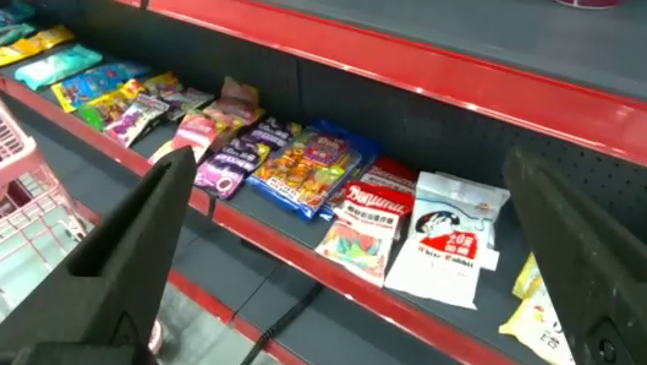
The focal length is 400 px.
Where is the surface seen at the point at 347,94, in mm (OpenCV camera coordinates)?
(50, -177, 813)

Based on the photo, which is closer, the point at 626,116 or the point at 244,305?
the point at 626,116

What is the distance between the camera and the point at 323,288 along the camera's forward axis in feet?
3.503

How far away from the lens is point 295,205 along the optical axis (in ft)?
2.353

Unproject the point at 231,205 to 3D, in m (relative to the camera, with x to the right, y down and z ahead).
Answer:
(-0.173, 0.043, 0.756)

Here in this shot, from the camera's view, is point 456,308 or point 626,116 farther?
point 456,308

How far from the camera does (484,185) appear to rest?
2.286 ft

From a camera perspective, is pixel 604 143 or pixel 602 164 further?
pixel 602 164

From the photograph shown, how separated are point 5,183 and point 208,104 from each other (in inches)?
21.26

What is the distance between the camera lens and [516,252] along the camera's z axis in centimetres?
68.0

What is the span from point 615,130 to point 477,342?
1.297 feet

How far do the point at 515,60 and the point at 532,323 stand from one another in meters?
0.421

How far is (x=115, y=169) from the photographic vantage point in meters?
1.386

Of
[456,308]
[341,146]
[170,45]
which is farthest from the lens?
[170,45]

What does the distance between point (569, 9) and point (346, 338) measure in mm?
829

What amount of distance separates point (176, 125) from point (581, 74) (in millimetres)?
853

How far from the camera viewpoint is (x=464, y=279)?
0.616 meters

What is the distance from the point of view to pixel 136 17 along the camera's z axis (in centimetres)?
105.5

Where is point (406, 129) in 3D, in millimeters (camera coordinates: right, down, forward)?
(163, -104, 785)

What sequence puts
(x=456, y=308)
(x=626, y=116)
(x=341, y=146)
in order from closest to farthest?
(x=626, y=116), (x=456, y=308), (x=341, y=146)

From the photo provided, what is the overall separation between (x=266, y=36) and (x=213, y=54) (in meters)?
0.618

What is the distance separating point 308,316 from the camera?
102.5 centimetres

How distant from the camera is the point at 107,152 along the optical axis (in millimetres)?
923
